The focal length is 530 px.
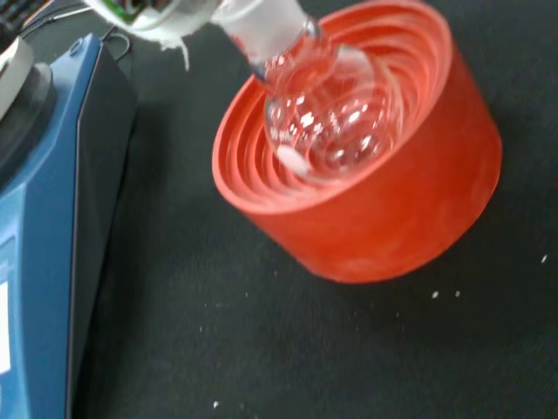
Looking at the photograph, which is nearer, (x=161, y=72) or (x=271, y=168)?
(x=271, y=168)

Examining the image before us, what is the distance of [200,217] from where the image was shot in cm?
27.0

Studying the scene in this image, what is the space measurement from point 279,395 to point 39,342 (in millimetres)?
109

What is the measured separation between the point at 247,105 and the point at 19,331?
132 mm

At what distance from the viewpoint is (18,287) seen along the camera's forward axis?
0.756 ft

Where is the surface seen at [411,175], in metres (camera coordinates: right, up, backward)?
(0.038, 0.010, -0.156)

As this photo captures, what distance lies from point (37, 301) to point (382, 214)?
0.16 m

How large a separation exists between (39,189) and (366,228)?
17.4cm

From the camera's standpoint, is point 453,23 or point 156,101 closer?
point 453,23

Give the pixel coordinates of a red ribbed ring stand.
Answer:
(384, 201)

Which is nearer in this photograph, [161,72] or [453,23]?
[453,23]

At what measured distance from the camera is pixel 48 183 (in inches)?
10.53

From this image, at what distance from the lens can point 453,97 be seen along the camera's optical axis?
0.520 ft

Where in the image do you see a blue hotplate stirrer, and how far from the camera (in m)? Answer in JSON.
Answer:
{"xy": [43, 243], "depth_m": 0.249}

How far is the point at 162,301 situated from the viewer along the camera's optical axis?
250mm

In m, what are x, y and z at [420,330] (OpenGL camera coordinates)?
(0.044, -0.038, -0.169)

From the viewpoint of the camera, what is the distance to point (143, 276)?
0.27m

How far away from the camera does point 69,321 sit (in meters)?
0.24

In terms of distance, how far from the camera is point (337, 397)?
0.564 feet

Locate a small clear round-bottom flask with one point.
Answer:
[327, 113]
